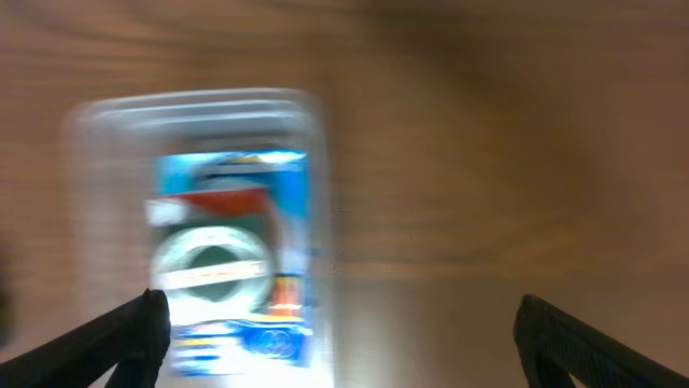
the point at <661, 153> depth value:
29 cm
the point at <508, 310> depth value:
30 cm
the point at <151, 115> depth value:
29 cm
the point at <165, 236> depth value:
26 cm
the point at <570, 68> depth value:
29 cm
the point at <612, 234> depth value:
30 cm
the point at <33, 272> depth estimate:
30 cm
